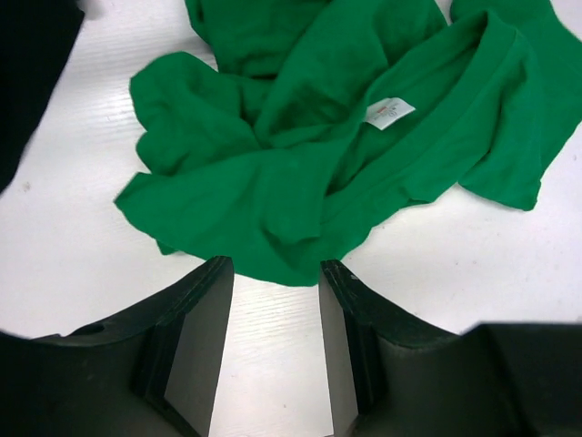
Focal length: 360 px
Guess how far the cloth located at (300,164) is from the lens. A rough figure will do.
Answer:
20 cm.
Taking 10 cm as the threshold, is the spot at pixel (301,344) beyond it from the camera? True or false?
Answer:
True.
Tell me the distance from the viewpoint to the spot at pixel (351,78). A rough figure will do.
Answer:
24 cm.
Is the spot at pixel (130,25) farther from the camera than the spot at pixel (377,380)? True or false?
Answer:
True.
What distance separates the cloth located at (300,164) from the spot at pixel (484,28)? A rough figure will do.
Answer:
17 cm.
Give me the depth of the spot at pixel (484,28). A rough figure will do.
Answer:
24 cm.
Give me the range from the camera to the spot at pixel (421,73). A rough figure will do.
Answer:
26 cm.
